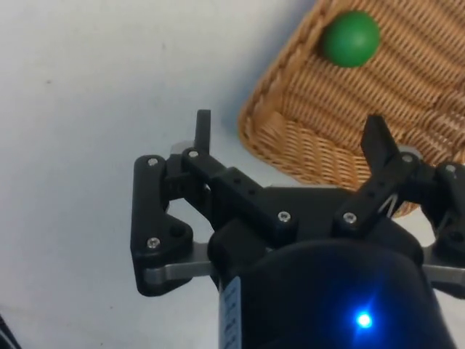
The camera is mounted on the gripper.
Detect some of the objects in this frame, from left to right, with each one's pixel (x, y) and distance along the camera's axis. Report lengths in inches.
1. brown wicker basket: [305, 118], 16.6 in
2. green ball: [353, 37], 13.6 in

